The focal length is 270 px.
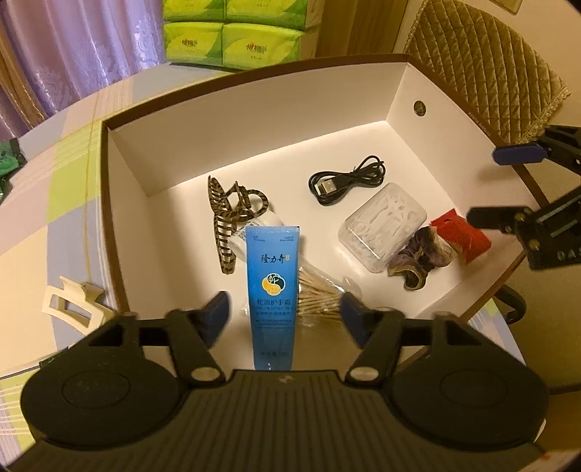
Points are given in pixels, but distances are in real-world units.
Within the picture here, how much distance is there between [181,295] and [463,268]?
29.5cm

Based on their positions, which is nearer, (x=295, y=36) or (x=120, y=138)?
(x=120, y=138)

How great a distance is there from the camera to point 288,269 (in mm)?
218

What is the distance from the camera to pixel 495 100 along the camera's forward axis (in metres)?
0.42

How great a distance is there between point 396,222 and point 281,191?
124 mm

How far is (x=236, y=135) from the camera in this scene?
0.866ft

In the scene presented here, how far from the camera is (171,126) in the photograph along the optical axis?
0.21 m

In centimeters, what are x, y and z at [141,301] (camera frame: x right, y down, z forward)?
(-8.6, 4.2, 14.3)

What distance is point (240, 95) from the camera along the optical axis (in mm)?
222

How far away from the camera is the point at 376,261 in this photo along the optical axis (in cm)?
23.7

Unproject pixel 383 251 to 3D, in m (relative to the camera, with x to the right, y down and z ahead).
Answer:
(0.089, 0.018, 0.236)

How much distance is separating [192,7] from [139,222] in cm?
36.9

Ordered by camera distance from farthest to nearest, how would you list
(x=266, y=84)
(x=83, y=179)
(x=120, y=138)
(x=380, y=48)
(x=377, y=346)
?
(x=380, y=48)
(x=83, y=179)
(x=266, y=84)
(x=120, y=138)
(x=377, y=346)

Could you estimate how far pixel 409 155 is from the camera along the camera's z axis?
32.7 centimetres

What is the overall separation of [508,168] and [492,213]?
10.5 centimetres

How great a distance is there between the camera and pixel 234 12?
0.31 metres

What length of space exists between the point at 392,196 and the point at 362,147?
0.321ft

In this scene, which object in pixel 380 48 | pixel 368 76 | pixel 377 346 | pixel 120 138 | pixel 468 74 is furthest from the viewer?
pixel 380 48

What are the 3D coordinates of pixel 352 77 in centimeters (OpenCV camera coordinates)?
(7.3, -16.9, 25.6)

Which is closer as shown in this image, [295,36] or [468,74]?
[295,36]

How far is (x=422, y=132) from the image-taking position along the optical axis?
0.30 metres

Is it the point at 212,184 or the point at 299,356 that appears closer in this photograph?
the point at 299,356

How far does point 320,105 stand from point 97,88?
1318mm
